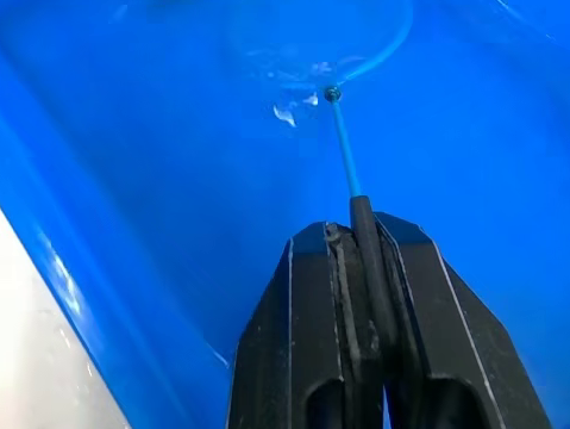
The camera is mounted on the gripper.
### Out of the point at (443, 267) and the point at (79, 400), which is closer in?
the point at (443, 267)

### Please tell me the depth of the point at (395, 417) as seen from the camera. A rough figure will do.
0.06 m

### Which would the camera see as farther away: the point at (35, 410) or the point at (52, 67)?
the point at (52, 67)

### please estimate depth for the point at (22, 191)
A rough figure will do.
0.12 m

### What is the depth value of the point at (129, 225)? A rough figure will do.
0.15 m

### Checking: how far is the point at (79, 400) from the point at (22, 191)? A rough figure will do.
0.07 m

